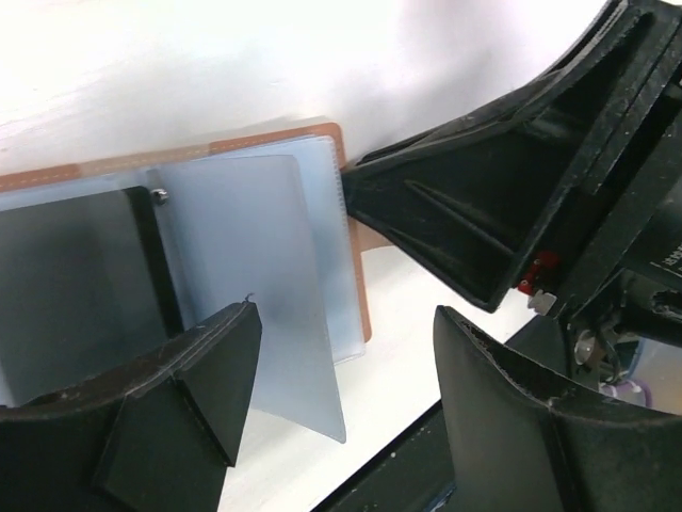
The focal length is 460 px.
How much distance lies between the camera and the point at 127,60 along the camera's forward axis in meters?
0.15

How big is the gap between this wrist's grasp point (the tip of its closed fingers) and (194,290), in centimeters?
5.9

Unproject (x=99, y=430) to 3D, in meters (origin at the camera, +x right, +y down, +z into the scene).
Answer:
(-0.032, 0.023, 0.062)

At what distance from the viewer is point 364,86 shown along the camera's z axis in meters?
0.21

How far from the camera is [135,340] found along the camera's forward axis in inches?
6.31

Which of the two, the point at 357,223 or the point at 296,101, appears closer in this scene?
the point at 296,101

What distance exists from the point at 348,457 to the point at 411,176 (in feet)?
0.52

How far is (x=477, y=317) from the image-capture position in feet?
0.95

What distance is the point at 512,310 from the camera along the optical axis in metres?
0.31

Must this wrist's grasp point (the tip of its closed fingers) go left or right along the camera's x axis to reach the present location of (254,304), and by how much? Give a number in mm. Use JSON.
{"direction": "left", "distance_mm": 28}

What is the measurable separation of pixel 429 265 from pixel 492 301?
0.087 feet

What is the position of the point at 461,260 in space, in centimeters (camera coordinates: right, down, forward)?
(4.5, 0.2, 16.9)

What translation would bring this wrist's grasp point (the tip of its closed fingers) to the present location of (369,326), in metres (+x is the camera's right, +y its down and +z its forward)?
(0.013, 0.018, 0.088)

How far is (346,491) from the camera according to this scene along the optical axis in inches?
9.84

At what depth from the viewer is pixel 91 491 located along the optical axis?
62 mm

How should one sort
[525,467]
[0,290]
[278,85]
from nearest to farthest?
1. [525,467]
2. [0,290]
3. [278,85]

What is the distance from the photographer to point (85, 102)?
5.90 inches

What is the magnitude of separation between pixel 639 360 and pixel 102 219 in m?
0.50

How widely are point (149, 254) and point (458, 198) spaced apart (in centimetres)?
10.8

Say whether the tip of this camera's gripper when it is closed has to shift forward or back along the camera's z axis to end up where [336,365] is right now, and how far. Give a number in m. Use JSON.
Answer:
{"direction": "forward", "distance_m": 0.080}

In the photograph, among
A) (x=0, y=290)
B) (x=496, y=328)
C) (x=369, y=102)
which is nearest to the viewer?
(x=0, y=290)

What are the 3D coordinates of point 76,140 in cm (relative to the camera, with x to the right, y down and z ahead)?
(-8.4, -3.7, 15.0)

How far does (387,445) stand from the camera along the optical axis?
26.5 centimetres

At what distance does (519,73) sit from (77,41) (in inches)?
9.07

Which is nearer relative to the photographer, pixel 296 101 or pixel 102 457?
pixel 102 457

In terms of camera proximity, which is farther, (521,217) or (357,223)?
(357,223)

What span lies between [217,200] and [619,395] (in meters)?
0.43
